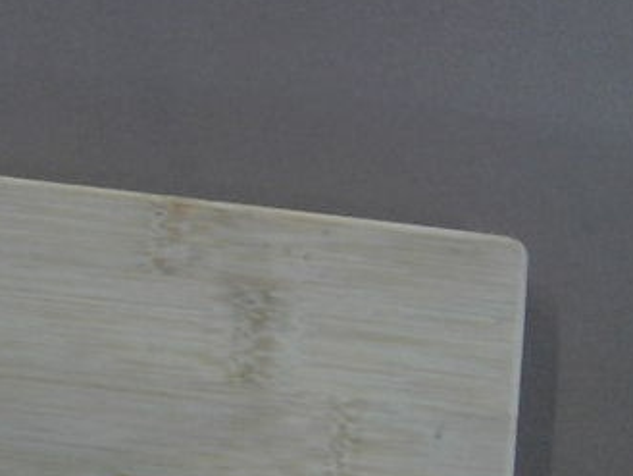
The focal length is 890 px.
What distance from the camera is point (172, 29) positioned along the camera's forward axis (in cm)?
19.6

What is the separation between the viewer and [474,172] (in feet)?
0.650

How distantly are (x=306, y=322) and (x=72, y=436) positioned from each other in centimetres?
4.9

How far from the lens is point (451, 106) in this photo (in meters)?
0.201

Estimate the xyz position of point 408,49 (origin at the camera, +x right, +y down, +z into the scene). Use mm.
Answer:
(20, -41, 202)

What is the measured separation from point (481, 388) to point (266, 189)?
0.060 metres

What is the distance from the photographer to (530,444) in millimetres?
188

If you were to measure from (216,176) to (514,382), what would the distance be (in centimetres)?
7.3

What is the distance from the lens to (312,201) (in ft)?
0.631

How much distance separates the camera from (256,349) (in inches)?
6.66

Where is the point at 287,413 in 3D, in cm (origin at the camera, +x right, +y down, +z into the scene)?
(-0.5, 3.3, 16.8)

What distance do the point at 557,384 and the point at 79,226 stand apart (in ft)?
0.337

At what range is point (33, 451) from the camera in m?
0.161

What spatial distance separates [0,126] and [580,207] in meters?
0.125

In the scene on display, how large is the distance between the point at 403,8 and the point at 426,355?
7.9 cm

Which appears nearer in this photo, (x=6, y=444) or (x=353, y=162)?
(x=6, y=444)

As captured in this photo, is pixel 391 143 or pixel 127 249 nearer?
pixel 127 249

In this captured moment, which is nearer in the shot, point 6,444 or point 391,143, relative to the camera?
point 6,444

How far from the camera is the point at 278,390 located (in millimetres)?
168

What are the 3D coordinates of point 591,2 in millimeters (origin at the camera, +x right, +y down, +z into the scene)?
(60, -51, 209)

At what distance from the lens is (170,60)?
19.5 cm
